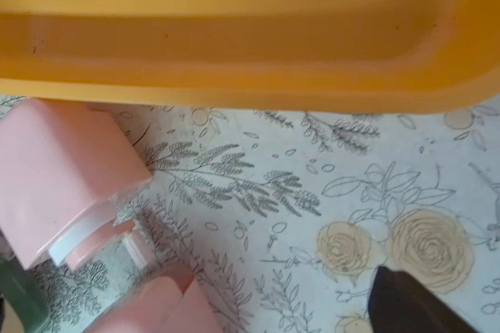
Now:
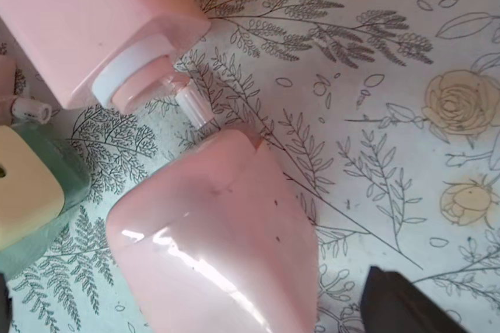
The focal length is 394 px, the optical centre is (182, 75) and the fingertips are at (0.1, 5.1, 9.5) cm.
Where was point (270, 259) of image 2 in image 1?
out of view
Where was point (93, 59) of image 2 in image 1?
[49, 233]
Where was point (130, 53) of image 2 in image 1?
[79, 225]
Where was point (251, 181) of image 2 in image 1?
[172, 330]
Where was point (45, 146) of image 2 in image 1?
[10, 283]
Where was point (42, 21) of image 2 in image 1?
[11, 199]
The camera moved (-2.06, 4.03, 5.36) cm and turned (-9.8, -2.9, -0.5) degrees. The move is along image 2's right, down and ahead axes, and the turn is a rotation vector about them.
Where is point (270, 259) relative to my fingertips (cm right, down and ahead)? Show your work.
In image 1: out of view, so can't triangulate
Depth ≈ 12.8 cm
Right of the camera ≈ 2.9 cm
Down from the camera ≈ 5.6 cm
From the fingertips = (right, down, depth) - fingertips = (2.9, 5.6, 12.8) - (0.1, 5.1, 9.5) = (2.8, 0.5, 3.3) cm
Between the fingers? no
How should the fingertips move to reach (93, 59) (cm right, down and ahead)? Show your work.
In image 1: (49, 233)
Lens distortion: small, but non-square pixels can throw off triangulation
Depth ≈ 14.1 cm
Right of the camera = (x - centre x) · depth / focal length = (93 - 182) · 14.1 / 394 = -3.2 cm
Down from the camera = (y - centre y) · depth / focal length = (59 - 75) · 14.1 / 394 = -0.6 cm
From the fingertips = (right, down, depth) - fingertips = (-3.2, -0.6, 14.1) - (0.1, 5.1, 9.5) = (-3.3, -5.7, 4.6) cm
Between the fingers? no
